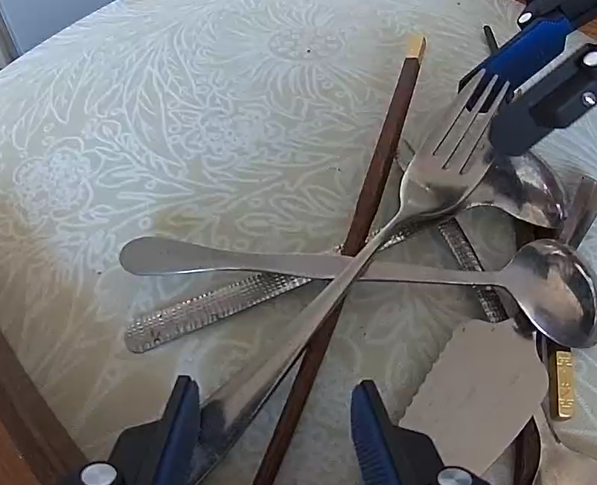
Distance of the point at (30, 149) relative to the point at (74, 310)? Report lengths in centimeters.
about 11.5 centimeters
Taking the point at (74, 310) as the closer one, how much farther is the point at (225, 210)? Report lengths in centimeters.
about 2.5 centimeters
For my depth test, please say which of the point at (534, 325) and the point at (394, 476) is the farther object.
the point at (534, 325)
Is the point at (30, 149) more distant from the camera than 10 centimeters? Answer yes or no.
yes
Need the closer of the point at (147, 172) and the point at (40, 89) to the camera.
the point at (147, 172)
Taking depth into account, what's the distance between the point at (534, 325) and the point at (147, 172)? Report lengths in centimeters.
about 16.6 centimeters
